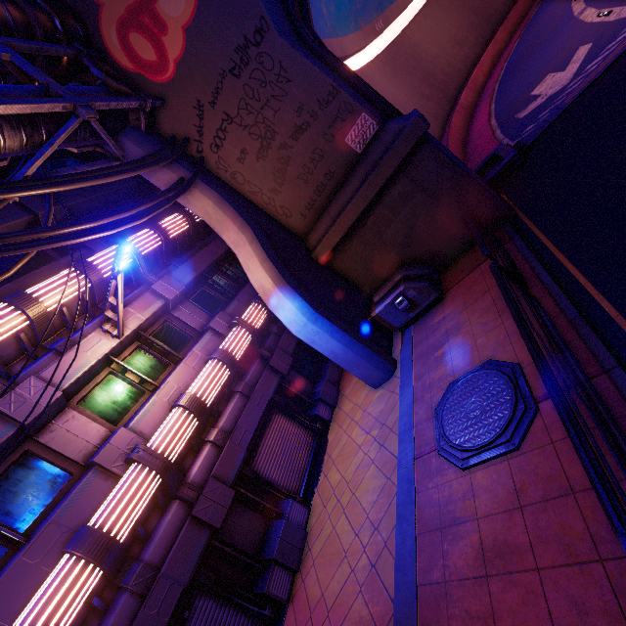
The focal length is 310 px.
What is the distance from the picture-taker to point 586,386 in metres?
4.39

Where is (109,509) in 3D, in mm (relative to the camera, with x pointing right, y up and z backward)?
(-3970, -3818, -6094)

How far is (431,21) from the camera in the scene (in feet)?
83.9

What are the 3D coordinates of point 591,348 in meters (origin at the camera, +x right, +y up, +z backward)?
(4.22, -0.54, -4.75)

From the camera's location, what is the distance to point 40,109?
6.84 meters

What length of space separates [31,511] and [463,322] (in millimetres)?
10421

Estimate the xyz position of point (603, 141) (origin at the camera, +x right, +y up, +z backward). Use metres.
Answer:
(7.27, 4.29, -7.82)

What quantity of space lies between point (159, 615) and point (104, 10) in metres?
15.5

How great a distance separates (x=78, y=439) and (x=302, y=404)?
6645 mm

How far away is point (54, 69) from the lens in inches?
373

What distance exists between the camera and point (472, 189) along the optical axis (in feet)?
30.1

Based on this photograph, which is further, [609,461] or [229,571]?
[229,571]

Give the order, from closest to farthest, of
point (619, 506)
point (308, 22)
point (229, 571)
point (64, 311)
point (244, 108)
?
1. point (619, 506)
2. point (229, 571)
3. point (64, 311)
4. point (244, 108)
5. point (308, 22)

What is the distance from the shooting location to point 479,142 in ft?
54.0

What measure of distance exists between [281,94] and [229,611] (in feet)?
44.2

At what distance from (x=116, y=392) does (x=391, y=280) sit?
8718mm

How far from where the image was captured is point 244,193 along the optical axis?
1139 cm

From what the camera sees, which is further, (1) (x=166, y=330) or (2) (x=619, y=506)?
(1) (x=166, y=330)

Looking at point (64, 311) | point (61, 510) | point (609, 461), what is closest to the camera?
point (609, 461)

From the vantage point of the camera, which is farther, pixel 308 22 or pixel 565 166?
pixel 308 22

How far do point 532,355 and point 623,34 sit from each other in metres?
13.7

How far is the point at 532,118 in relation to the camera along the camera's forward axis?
41.4ft

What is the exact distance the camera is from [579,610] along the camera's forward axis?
3219 millimetres
